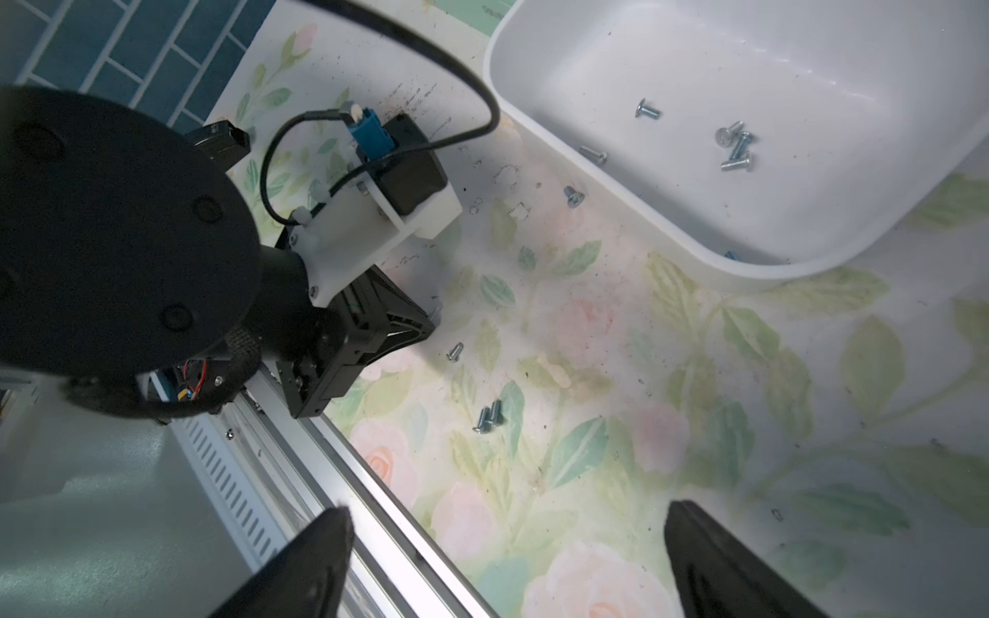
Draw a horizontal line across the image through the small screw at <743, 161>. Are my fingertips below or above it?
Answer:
below
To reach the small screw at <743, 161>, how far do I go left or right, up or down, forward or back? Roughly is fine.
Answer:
right 16 centimeters / up 7 centimeters / forward 18 centimeters
